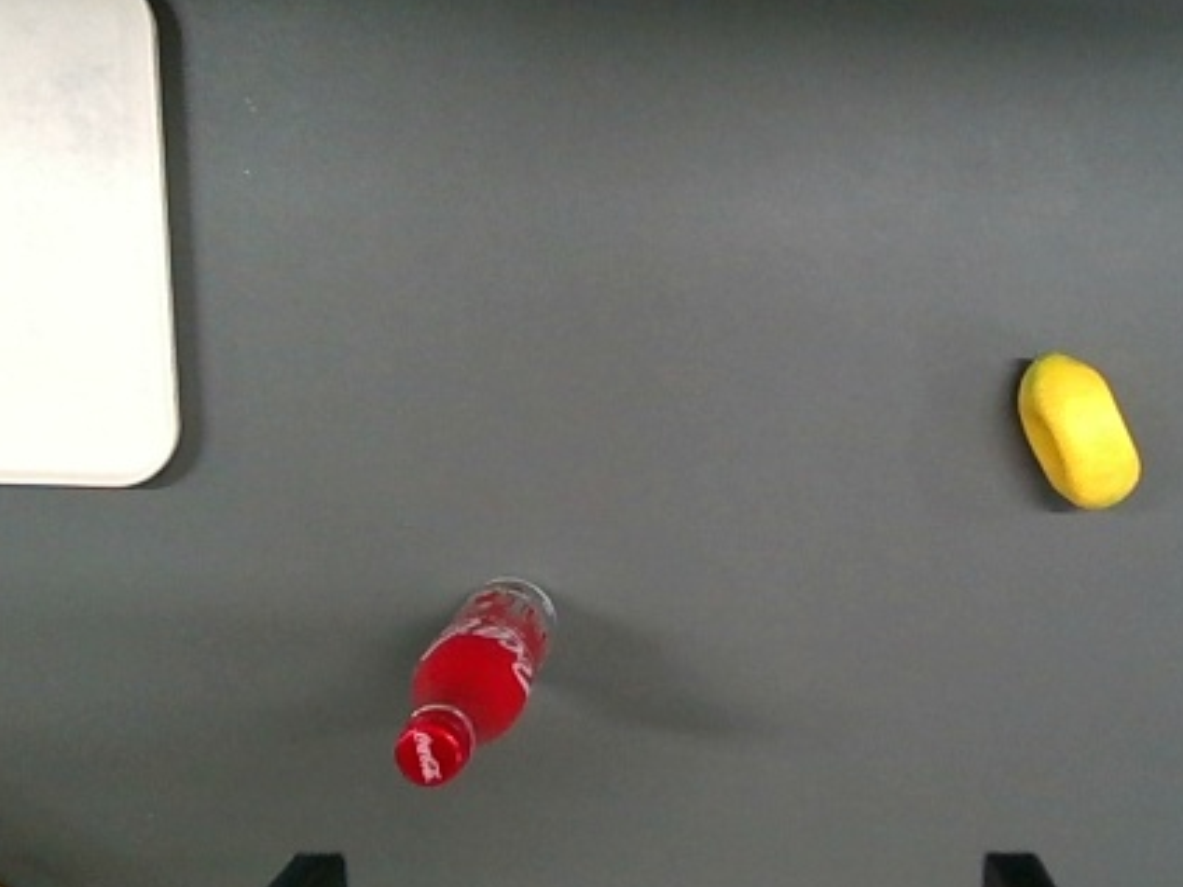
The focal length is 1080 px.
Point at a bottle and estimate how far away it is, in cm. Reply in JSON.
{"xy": [474, 678], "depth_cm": 47.5}
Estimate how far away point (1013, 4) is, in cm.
56.4
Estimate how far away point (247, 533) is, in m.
0.599
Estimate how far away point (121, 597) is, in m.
0.603
